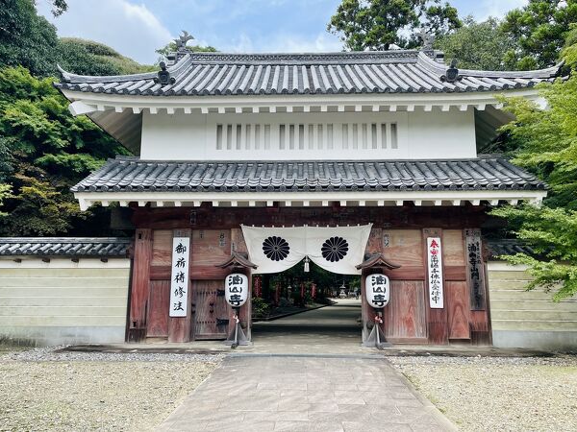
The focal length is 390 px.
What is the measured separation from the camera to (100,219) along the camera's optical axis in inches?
666

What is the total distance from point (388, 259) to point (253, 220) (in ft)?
11.2

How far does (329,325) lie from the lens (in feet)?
47.6

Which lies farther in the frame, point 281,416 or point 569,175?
point 569,175

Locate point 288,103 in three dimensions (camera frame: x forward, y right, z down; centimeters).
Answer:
(970, -2, -280)

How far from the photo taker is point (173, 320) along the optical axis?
923cm

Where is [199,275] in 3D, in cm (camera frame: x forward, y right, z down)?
(941, -215, 142)

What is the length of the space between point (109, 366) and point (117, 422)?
3.05 m

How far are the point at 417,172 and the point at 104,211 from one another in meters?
13.3

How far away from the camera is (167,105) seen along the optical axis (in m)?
9.80

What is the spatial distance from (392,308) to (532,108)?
5.65 metres

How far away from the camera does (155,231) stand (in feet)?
31.5

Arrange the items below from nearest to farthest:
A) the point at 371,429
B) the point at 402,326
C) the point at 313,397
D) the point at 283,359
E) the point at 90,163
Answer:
the point at 371,429
the point at 313,397
the point at 283,359
the point at 402,326
the point at 90,163

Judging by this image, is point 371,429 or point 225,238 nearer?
point 371,429

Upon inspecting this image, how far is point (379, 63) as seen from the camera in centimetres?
1371

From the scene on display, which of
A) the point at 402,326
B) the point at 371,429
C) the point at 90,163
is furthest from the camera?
the point at 90,163

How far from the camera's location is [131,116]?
1075cm

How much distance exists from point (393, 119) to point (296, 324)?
28.1ft

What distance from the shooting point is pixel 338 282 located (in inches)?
1714

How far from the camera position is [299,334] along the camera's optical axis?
11.5m

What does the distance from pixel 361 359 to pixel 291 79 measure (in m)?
8.30

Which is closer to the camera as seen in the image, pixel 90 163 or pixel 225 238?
pixel 225 238

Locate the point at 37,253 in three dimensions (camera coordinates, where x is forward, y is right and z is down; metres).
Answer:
(9.52, -6.18, 0.93)
